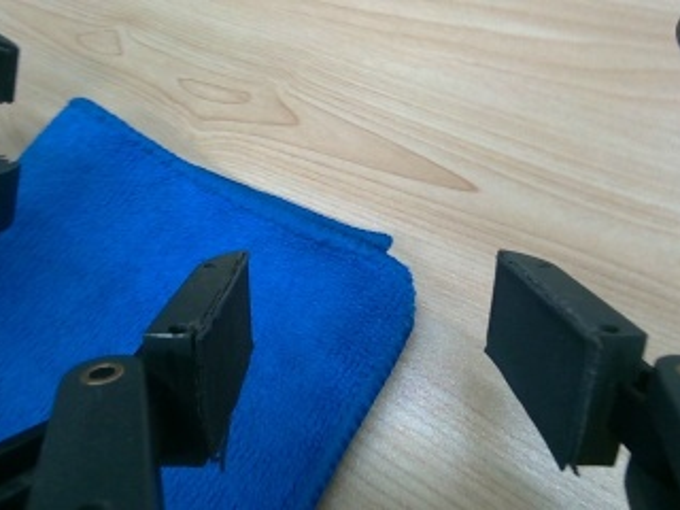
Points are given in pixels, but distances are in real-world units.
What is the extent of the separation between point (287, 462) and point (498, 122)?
0.133 metres

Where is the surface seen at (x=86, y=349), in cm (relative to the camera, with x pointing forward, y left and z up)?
(13.5, 7.5, -2.8)

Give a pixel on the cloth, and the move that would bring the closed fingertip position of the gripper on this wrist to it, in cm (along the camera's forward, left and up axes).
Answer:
(96, 264), offset (3.9, 8.8, 0.3)

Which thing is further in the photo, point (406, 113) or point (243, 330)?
point (406, 113)

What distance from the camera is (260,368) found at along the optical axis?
132 mm

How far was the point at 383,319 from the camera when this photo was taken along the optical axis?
13.1 centimetres

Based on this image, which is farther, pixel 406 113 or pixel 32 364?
pixel 406 113

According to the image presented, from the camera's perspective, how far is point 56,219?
15.4cm

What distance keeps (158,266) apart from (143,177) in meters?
0.034

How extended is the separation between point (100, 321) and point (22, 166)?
0.209 ft

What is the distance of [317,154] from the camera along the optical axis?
0.171 meters

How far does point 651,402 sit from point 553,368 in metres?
0.015

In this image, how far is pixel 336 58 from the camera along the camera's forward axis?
191 mm

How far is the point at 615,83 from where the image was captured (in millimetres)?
169

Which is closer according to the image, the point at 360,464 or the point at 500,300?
the point at 500,300

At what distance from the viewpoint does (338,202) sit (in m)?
0.160

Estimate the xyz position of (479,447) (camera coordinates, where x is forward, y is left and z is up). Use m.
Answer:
(0.122, -0.037, -0.051)

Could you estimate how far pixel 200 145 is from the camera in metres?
0.179
